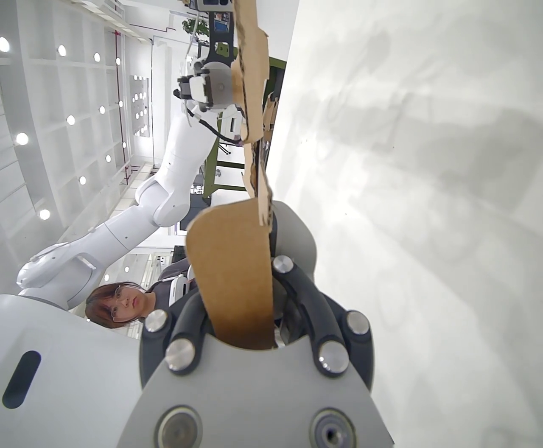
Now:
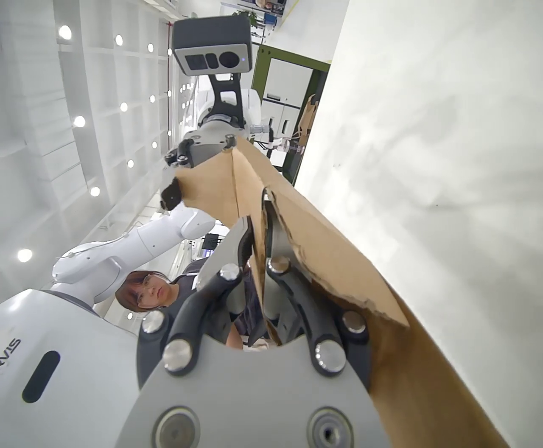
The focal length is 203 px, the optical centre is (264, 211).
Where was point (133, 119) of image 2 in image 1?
[82, 132]
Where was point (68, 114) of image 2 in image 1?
[8, 132]
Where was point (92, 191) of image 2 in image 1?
[41, 214]
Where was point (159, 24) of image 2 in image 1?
[105, 33]
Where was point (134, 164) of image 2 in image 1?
[86, 181]
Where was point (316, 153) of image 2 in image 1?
[283, 136]
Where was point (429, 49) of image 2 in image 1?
[372, 24]
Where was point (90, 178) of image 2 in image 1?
[38, 200]
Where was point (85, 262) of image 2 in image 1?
[51, 262]
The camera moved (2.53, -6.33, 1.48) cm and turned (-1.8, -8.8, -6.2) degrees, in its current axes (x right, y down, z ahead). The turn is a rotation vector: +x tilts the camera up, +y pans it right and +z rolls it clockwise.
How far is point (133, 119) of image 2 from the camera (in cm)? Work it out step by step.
Match in image 1: (82, 132)
Lens distortion: too large to triangulate
Depth by eye ≈ 538.0 cm
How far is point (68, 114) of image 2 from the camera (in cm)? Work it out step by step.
Match in image 1: (8, 132)
Lens distortion: too large to triangulate
Depth by eye ≈ 379.0 cm
